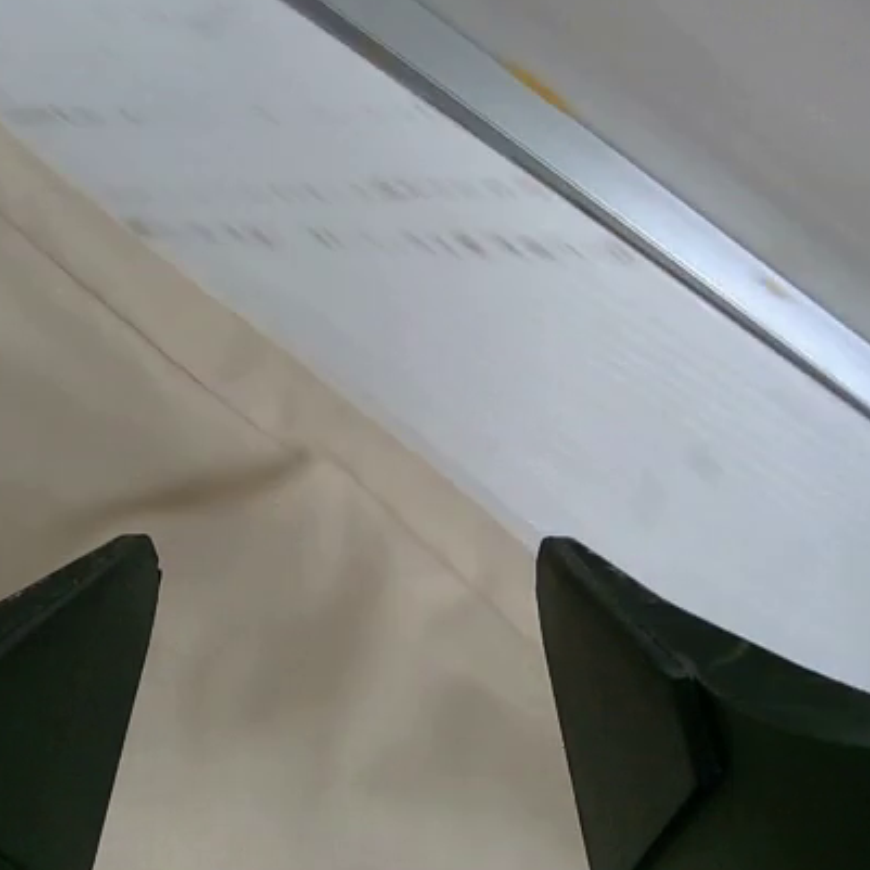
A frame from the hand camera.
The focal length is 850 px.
Forward gap along the gripper's axis between gripper tips and the metal rail seen at <667, 257>?

approx. 0.153 m

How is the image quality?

The image is somewhat soft and low in detail, with a bright reflection on the metal.

How far does the metal rail seen at <667, 257> sit to either side of the jaws?

0.100 m right

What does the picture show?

Two dark gripper fingers are over beige fabric with a stitched hem, beside a scuffed white surface and a shiny metal strip.

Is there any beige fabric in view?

Yes, beige fabric covers the lower left part of the view.

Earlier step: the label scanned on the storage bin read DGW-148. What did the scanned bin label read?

DGW-148

